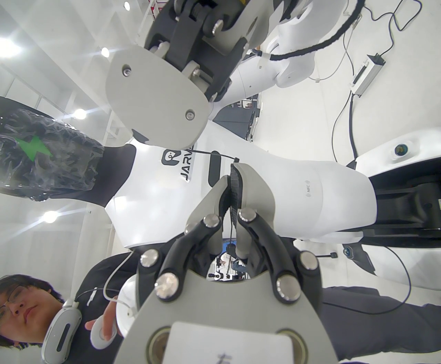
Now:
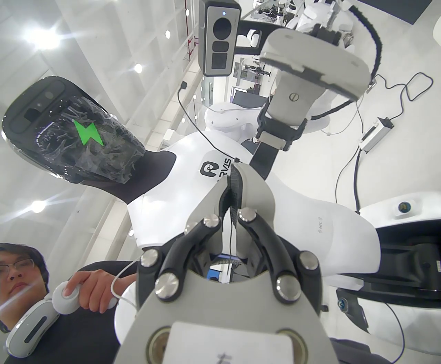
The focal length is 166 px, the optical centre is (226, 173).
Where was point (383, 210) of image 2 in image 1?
[380, 156]
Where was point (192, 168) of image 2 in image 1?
[153, 158]
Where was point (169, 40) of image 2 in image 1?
[130, 12]
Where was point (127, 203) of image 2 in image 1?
[104, 206]
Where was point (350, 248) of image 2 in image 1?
[343, 205]
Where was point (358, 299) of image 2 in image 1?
[362, 245]
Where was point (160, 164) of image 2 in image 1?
[124, 160]
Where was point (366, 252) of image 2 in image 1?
[360, 206]
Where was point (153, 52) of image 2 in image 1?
[115, 30]
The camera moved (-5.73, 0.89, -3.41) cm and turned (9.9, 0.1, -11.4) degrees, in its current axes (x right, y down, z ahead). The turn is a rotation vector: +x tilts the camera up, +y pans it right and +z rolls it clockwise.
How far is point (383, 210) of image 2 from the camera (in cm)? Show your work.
Match in image 1: (380, 156)
Lens distortion: small
Corrected for the turn = (380, 156) rotated by (-9.9, -0.1, 11.4) degrees = (379, 216)
Parallax in y = 216 − 210 = 6 px, too small to triangulate
Estimated depth ≈ 73.3 cm
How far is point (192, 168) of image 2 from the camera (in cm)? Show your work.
Match in image 1: (153, 158)
Lens distortion: small
Corrected for the turn = (153, 158) rotated by (-9.9, -0.1, 11.4) degrees = (155, 172)
Parallax in x = 155 − 192 = -37 px
Pixels from centre = 155 − 226 = -71 px
Depth = (focal length × move right − pixels from centre × move ahead) ÷ parallax = (166 × (-5.73) − (-71) × (-3.41)) ÷ (-37) = (-951.18 − 242.11) ÷ (-37) = -1193.29 ÷ (-37) = 32.3 cm
